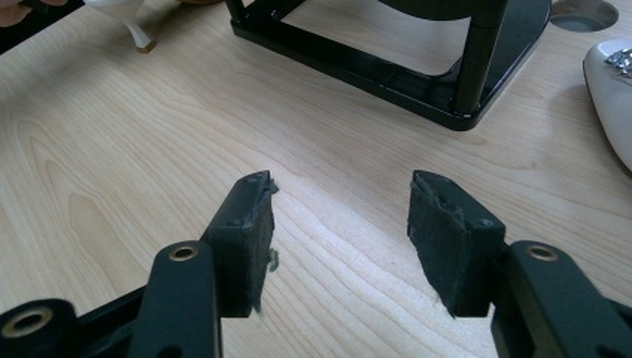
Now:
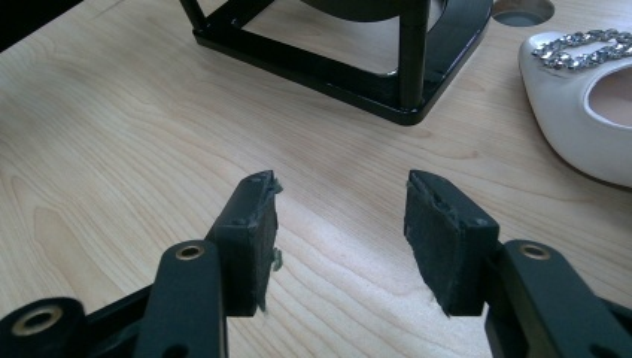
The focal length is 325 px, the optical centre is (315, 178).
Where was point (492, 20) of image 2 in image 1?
[550, 24]
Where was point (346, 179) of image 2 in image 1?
[395, 184]
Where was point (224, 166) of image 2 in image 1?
[264, 162]
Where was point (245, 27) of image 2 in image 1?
[284, 19]
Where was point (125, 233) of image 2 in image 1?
[163, 226]
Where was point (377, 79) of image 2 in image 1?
[429, 81]
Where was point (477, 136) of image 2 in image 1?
[536, 146]
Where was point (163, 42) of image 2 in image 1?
[198, 31]
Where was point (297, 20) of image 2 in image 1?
[338, 15]
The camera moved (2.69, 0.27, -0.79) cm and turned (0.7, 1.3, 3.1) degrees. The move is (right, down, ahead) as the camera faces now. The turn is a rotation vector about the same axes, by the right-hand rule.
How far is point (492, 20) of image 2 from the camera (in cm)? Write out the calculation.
Same point in image 1: (550, 24)
Lens distortion: small
With the camera's turn undone = (550, 24) rotated by (-0.7, -1.3, -3.1) degrees = (529, 19)
Shift in x = 529 - 492 = 37 px
Pixels from centre = 529 - 315 = 214 px
Depth = (focal length · move right - pixels from centre · move ahead) / shift = (325 · 2.69 - 214 · (-0.79)) / 37 = (874.25 - (-169.06)) / 37 = 1043.31 / 37 = 28.2 cm
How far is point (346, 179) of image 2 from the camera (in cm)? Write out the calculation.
Same point in image 1: (395, 184)
Lens distortion: small
With the camera's turn undone = (395, 184) rotated by (-0.7, -1.3, -3.1) degrees = (388, 184)
Shift in x = 388 - 346 = 42 px
Pixels from centre = 388 - 315 = 73 px
Depth = (focal length · move right - pixels from centre · move ahead) / shift = (325 · 2.69 - 73 · (-0.79)) / 42 = (874.25 - (-57.67)) / 42 = 931.92 / 42 = 22.2 cm
